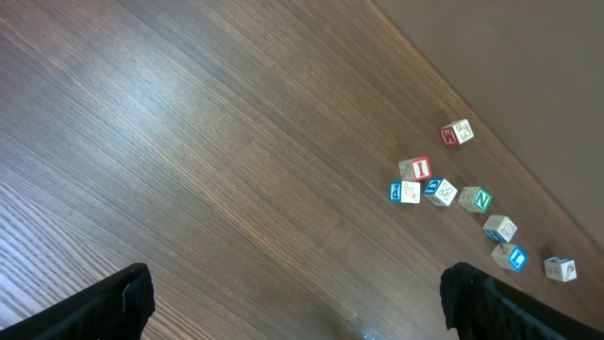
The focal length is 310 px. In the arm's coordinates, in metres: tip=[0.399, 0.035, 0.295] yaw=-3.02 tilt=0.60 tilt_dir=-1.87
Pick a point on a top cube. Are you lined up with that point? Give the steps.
Top cube: at (456, 132)
Where the gripper would land if lowered straight down: (237, 216)
Error right in the image ≈ 0.316 m
Error up in the image ≈ 0.125 m
Image right, in the arm's axes = (cos(yaw), sin(yaw)) = (cos(-3.02), sin(-3.02)) = (-0.993, -0.121)
Image up, in the arm's axes = (-sin(yaw), cos(yaw)) = (0.121, -0.993)
Move = error right × image right + error up × image up = 0.316 × (-0.993, -0.121) + 0.125 × (0.121, -0.993) = (-0.299, -0.162) m
New position = tip + move = (0.399, 0.035) + (-0.299, -0.162) = (0.100, -0.127) m
Length of the move = √((-0.299)² + (-0.162)²) = 0.340 m
Lined up (within 0.02 m)? 0.340 ≥ 0.02, so no
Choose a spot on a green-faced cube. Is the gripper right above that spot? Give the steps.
Green-faced cube: at (475, 199)
Where the gripper would land if lowered straight down: (237, 216)
Error right in the image ≈ 0.348 m
Error up in the image ≈ 0.024 m
Image right, in the arm's axes = (cos(yaw), sin(yaw)) = (cos(-3.02), sin(-3.02)) = (-0.993, -0.121)
Image up, in the arm's axes = (-sin(yaw), cos(yaw)) = (0.121, -0.993)
Move = error right × image right + error up × image up = 0.348 × (-0.993, -0.121) + 0.024 × (0.121, -0.993) = (-0.343, -0.066) m
New position = tip + move = (0.399, 0.035) + (-0.343, -0.066) = (0.056, -0.031) m
Length of the move = √((-0.343)² + (-0.066)²) = 0.349 m
Lined up (within 0.02 m)? 0.349 ≥ 0.02, so no
